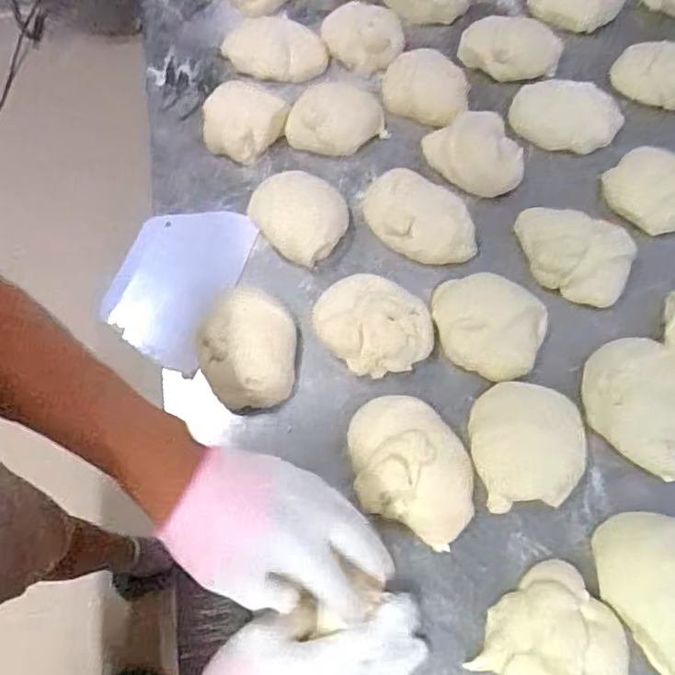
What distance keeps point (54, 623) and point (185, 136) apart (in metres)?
1.023

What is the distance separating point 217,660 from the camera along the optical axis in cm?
39.4

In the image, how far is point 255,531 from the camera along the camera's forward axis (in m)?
0.381

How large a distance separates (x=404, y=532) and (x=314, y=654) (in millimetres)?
130

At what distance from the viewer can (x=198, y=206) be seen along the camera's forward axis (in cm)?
65.3

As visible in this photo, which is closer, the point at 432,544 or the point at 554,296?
the point at 432,544

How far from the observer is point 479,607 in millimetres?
475

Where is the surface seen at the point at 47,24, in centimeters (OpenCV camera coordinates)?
(-103.6, -111.8, 204.3)

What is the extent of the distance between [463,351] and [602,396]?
13.1 centimetres

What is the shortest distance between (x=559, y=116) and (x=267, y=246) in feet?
1.276

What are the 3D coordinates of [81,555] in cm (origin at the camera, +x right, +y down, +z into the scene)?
(-44.2, 37.7, 98.8)

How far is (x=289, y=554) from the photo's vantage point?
383 millimetres

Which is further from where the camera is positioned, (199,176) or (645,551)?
(199,176)

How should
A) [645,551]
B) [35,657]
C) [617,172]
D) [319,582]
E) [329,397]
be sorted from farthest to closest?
1. [35,657]
2. [617,172]
3. [329,397]
4. [645,551]
5. [319,582]

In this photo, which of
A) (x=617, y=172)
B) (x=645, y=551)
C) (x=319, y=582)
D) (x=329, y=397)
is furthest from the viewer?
(x=617, y=172)

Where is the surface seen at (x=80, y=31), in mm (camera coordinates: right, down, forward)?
(-901, -1071, 2005)

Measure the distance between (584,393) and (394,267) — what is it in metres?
0.223

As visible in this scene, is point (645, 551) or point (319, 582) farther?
point (645, 551)

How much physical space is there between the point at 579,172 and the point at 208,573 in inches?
22.69

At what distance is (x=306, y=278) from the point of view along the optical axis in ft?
2.010

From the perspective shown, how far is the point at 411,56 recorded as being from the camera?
0.723 meters

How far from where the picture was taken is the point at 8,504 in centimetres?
61.3

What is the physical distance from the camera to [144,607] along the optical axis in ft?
3.948
